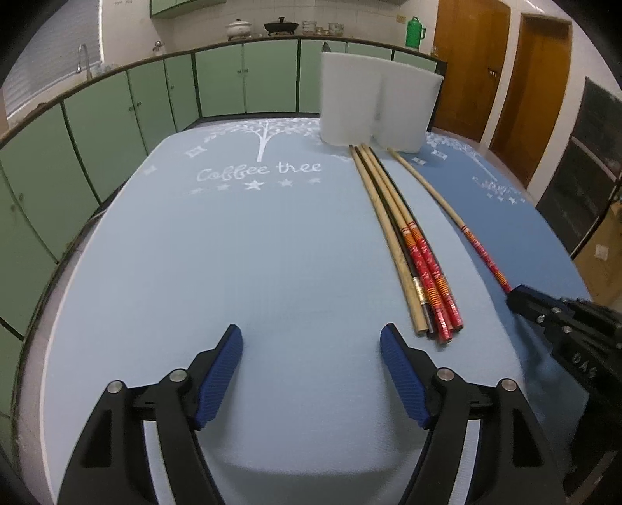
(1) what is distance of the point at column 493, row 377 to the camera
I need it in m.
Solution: The point at column 493, row 377 lies at roughly 0.103 meters from the camera.
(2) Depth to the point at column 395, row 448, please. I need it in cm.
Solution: The point at column 395, row 448 has a depth from the camera of 8.4 centimeters.
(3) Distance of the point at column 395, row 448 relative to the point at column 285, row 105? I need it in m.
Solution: The point at column 285, row 105 and the point at column 395, row 448 are 2.178 meters apart.
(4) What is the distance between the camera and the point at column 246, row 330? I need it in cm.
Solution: The point at column 246, row 330 lies at roughly 12.3 centimeters from the camera.
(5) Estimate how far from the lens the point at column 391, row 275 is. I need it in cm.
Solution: The estimated depth of the point at column 391, row 275 from the camera is 15.0 centimeters.
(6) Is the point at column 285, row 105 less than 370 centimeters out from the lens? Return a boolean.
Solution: true
